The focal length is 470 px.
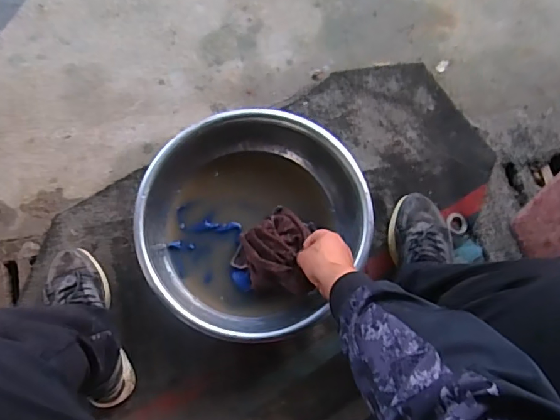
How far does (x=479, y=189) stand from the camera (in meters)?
1.00

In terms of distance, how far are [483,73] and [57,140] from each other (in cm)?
93.4

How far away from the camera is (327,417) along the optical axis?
2.866 feet

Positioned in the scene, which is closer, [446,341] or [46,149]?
[446,341]

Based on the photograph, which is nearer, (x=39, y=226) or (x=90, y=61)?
(x=39, y=226)

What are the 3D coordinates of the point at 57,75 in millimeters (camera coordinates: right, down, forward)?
(-482, -289, 1003)

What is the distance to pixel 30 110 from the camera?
3.190 feet

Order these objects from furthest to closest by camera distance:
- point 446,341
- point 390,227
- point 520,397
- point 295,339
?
point 390,227 > point 295,339 > point 446,341 > point 520,397

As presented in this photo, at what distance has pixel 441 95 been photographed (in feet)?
3.42

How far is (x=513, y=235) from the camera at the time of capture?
38.27 inches

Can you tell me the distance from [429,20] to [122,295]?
897 mm

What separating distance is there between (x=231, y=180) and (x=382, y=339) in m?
0.56

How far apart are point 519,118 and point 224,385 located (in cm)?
84.7

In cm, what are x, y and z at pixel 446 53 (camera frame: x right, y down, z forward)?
(36.7, -34.4, 107.2)

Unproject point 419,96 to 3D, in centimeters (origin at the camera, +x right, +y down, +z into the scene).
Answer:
(30.0, -24.4, 104.1)

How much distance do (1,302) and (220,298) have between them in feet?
1.42

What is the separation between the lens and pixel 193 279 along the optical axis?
88.1cm

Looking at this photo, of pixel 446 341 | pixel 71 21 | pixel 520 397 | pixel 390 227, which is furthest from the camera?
pixel 71 21

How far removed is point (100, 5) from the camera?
1064mm

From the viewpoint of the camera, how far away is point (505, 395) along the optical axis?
1.021ft

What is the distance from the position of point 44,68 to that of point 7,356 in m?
0.78

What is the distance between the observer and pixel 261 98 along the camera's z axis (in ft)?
3.35

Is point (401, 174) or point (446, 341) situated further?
point (401, 174)
